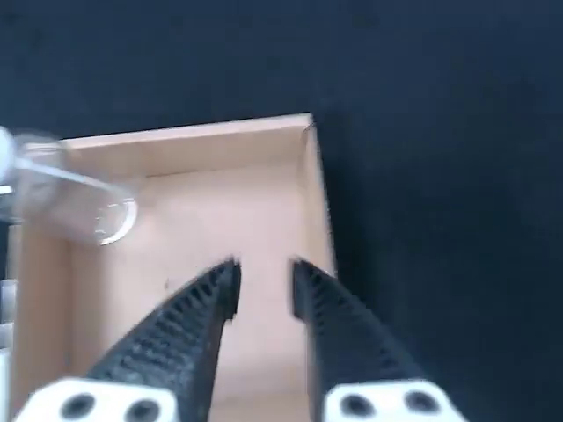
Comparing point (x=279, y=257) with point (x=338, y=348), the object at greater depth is point (x=279, y=257).
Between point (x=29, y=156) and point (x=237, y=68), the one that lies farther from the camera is point (x=237, y=68).
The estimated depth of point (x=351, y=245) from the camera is 24 cm.
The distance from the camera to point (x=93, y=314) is 23 cm.
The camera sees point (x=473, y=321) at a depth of 23 cm.
